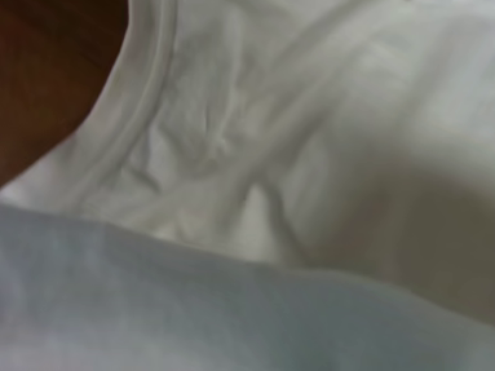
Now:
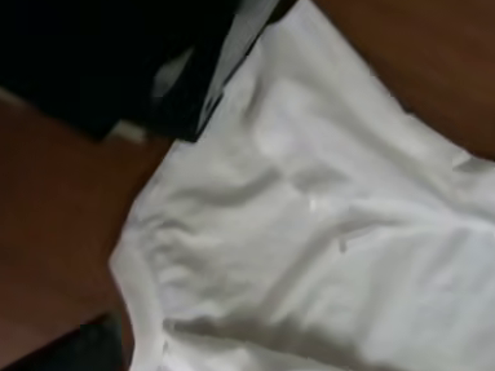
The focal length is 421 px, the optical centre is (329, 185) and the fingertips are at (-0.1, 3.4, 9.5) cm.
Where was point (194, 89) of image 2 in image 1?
out of view
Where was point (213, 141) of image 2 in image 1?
out of view
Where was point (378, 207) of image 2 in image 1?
out of view
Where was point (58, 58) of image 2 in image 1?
out of view
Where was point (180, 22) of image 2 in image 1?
out of view
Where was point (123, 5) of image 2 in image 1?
out of view
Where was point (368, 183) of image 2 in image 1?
out of view
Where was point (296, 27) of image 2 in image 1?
out of view
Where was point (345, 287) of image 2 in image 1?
[399, 50]
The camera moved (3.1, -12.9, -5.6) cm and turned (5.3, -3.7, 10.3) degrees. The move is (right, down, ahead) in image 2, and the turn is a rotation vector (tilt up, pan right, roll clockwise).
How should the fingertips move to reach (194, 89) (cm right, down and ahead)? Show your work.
Same point in image 1: out of view, so can't triangulate
Estimated depth ≈ 24.8 cm
Right of the camera = (x - centre x) × depth / focal length = (194 - 329) × 24.8 / 421 = -8.0 cm
Down from the camera = (y - centre y) × depth / focal length = (89 - 185) × 24.8 / 421 = -5.7 cm
Offset = (right, down, depth) - fingertips = (-8.0, -5.7, 24.8) - (-0.1, 3.4, 9.5) = (-7.9, -9.1, 15.3) cm
Between the fingers? no
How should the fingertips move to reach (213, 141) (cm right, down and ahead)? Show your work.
Same point in image 1: out of view, so can't triangulate
Estimated depth ≈ 29.4 cm
Right of the camera = (x - centre x) × depth / focal length = (213 - 329) × 29.4 / 421 = -8.1 cm
Down from the camera = (y - centre y) × depth / focal length = (141 - 185) × 29.4 / 421 = -3.1 cm
Offset = (right, down, depth) - fingertips = (-8.1, -3.1, 29.4) - (-0.1, 3.4, 9.5) = (-8.0, -6.5, 19.9) cm
Between the fingers? no
